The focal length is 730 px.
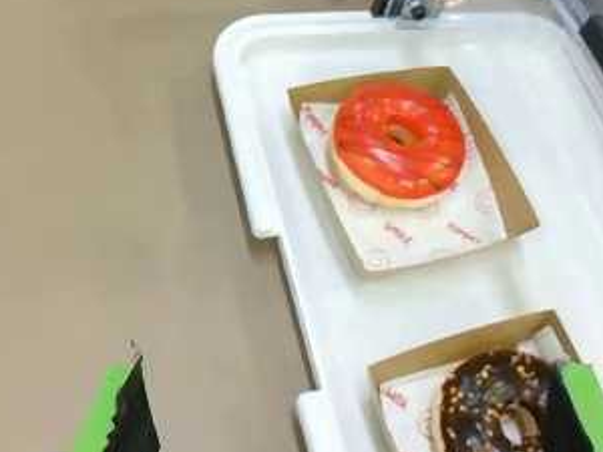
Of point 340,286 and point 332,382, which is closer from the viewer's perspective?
point 332,382

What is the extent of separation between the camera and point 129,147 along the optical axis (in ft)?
1.548

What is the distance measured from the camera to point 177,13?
542 mm

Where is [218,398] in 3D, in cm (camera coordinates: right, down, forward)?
(-4.7, 9.7, 39.9)

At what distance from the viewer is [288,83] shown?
50.4 centimetres

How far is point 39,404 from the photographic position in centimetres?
37.8

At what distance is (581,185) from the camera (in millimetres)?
513

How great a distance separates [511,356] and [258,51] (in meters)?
0.271

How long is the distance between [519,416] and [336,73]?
0.271m

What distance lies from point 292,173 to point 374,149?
5.5 centimetres

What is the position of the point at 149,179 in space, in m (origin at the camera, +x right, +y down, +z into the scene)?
(-0.098, -0.029, 0.462)

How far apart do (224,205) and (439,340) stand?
160 millimetres

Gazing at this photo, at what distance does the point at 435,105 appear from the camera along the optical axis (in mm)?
487

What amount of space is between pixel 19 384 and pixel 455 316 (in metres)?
0.262

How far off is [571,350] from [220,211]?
23.4 cm

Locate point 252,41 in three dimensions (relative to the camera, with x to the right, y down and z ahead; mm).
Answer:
(-35, -130, 503)

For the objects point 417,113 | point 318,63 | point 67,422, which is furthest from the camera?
point 318,63

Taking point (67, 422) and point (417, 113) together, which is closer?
point (67, 422)

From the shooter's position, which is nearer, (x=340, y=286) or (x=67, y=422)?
(x=67, y=422)

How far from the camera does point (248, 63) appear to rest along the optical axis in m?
0.500

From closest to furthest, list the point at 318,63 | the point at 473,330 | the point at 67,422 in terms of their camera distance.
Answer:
1. the point at 67,422
2. the point at 473,330
3. the point at 318,63

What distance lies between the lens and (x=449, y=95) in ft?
1.678

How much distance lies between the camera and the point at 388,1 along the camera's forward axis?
51.7 cm
